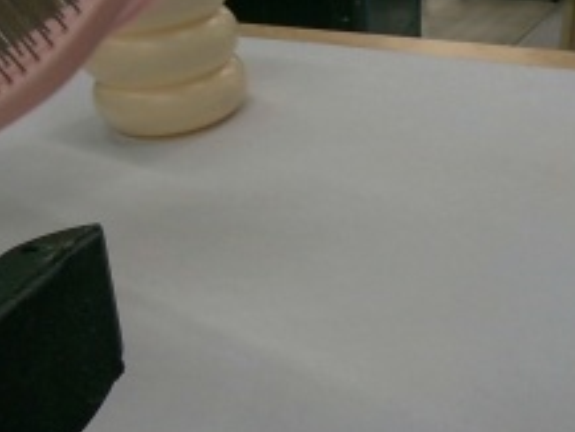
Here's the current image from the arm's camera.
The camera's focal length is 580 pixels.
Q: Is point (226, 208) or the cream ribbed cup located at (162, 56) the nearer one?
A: point (226, 208)
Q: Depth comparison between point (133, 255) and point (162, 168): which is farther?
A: point (162, 168)
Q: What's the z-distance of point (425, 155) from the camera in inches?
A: 12.6 inches
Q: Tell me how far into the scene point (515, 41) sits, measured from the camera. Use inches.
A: 101.3 inches
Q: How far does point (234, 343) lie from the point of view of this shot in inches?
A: 8.6 inches
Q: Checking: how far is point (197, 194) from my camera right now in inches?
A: 12.6 inches
